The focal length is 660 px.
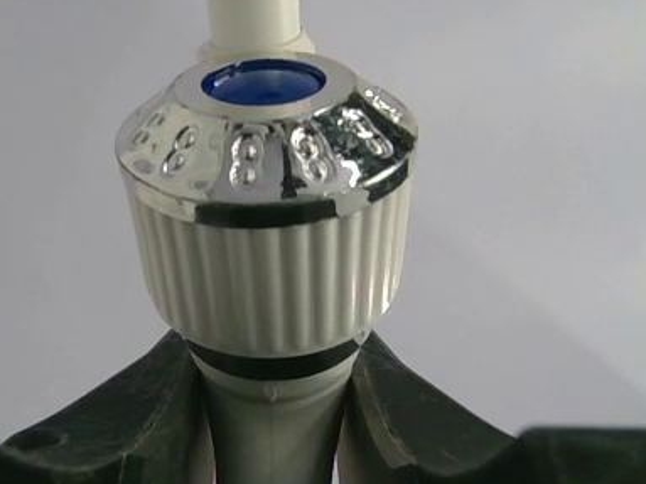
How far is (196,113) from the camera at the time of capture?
0.271 ft

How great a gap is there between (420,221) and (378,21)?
6.53 inches

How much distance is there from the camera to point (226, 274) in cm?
8.1

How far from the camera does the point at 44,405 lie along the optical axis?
19.21 inches

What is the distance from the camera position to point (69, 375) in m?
0.490

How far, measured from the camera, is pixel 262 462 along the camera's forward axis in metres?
0.103

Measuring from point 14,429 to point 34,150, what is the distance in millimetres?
210

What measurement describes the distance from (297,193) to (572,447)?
47 millimetres

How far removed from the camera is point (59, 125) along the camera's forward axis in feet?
1.500

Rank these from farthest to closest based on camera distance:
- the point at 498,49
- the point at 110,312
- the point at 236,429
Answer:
the point at 498,49, the point at 110,312, the point at 236,429

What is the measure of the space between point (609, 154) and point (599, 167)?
0.051 feet

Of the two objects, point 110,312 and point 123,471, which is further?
point 110,312

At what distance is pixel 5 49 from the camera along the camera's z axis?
43.8 cm

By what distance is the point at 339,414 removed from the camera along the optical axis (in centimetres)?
10.1

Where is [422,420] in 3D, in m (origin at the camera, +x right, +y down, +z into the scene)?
(0.012, 0.022, 0.081)

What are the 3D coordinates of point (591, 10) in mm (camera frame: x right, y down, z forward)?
(230, -199, 576)

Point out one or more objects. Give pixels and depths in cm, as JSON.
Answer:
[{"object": "white faucet", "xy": [270, 471], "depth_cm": 10.4}]

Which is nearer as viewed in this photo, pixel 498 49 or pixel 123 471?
pixel 123 471
